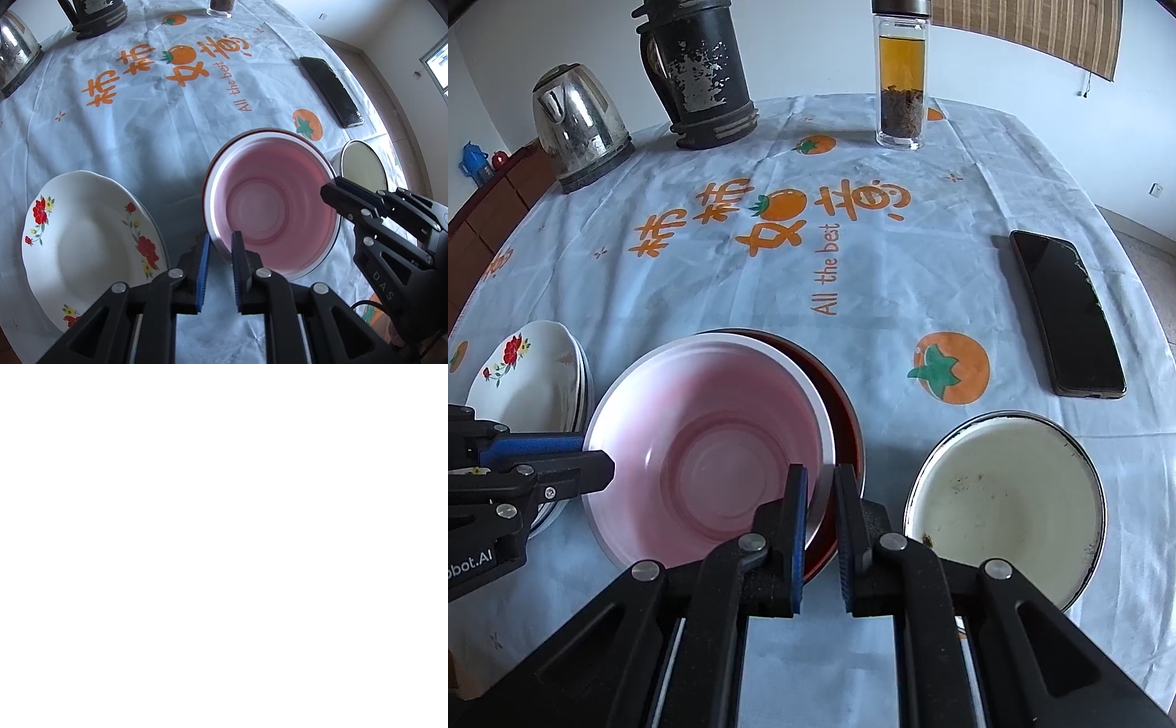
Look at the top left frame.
The 3D distance between the flowered white plate at column 86, row 244 and the surface at column 363, row 93 comes to 562mm.
The surface at column 196, row 59 is at a depth of 245mm.
Taking depth into account, the pink bowl at column 272, row 205 and the surface at column 71, row 255 are 224mm apart.
